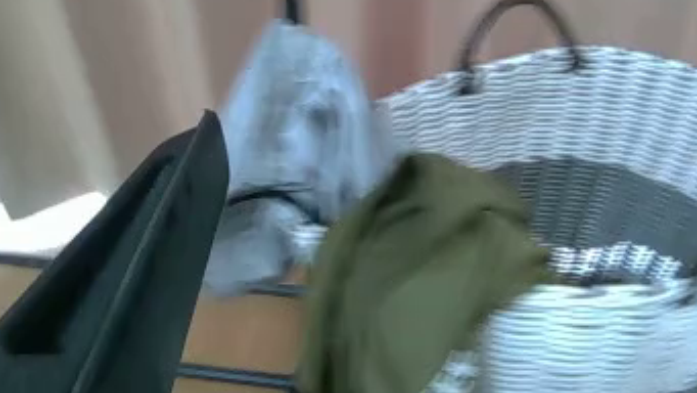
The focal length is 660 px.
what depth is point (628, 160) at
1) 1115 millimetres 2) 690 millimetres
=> 2)
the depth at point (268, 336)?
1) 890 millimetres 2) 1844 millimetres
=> 1)
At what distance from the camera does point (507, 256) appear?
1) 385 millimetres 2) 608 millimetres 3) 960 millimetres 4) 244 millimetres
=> 1)
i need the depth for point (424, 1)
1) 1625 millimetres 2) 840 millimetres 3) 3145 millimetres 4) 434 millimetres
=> 2)
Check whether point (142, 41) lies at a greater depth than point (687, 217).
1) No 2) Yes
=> 2)
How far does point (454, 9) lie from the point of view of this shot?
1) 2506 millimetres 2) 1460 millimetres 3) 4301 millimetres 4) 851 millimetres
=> 4)
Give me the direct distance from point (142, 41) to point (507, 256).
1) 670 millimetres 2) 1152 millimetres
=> 1)
